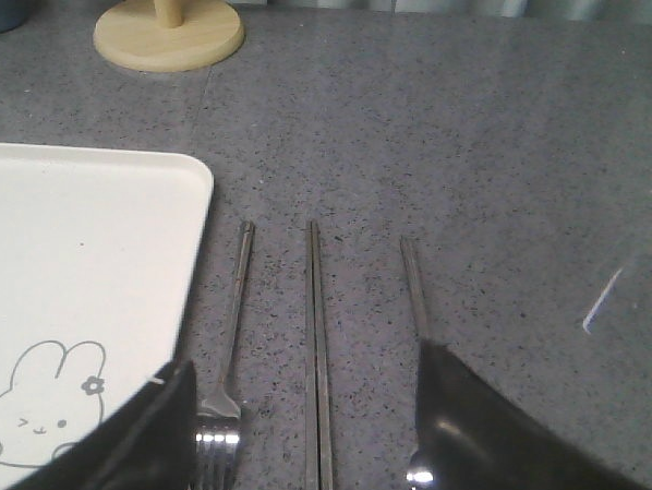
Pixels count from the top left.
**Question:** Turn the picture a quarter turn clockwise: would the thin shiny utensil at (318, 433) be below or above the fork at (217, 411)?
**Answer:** below

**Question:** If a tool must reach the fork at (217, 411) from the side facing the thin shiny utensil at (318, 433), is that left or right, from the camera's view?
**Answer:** right

